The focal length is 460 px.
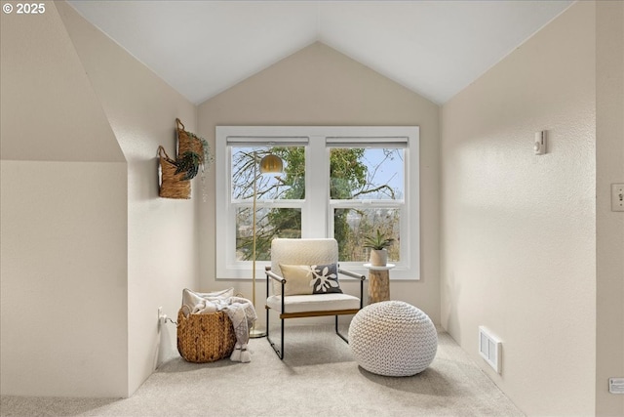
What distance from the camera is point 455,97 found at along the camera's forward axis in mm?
3875

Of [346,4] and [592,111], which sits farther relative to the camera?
[346,4]

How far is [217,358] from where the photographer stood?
11.1 ft

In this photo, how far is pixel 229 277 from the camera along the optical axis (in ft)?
14.6

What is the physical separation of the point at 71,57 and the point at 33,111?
0.43m

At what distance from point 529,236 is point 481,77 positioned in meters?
1.34

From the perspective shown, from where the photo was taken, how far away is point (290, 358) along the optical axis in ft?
11.3

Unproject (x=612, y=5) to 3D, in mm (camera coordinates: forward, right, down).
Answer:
(1930, 1265, -853)

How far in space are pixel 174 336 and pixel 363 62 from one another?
117 inches

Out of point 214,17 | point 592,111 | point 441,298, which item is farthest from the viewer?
point 441,298

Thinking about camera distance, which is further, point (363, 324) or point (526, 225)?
point (363, 324)

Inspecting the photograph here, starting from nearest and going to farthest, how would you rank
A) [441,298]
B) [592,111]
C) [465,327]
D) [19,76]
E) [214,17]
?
[592,111]
[19,76]
[214,17]
[465,327]
[441,298]

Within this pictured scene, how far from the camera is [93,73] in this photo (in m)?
2.39

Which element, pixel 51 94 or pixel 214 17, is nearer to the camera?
pixel 51 94

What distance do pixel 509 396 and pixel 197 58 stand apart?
3.06 meters

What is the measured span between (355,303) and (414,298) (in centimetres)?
105

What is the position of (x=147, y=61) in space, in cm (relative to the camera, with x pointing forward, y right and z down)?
(304, -109, -97)

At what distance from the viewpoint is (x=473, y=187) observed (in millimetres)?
3420

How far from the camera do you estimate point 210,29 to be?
3.06 metres

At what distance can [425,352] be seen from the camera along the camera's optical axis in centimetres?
302

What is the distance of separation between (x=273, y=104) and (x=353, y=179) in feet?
3.46

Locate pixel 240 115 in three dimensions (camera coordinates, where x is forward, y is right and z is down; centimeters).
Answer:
(441, -69, -89)

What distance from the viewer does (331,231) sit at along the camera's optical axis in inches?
177
